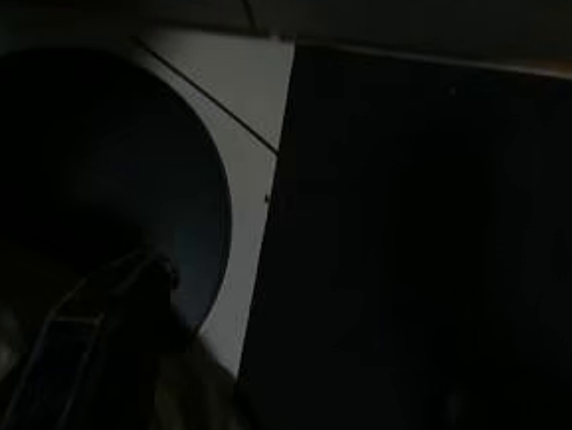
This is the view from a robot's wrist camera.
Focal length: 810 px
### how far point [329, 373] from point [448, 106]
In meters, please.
0.258 m

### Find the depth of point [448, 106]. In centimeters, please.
70.3 cm

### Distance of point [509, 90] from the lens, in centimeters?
69.4 cm

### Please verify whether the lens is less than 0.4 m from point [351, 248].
no

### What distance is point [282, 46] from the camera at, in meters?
0.740 m

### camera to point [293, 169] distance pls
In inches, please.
28.4 in

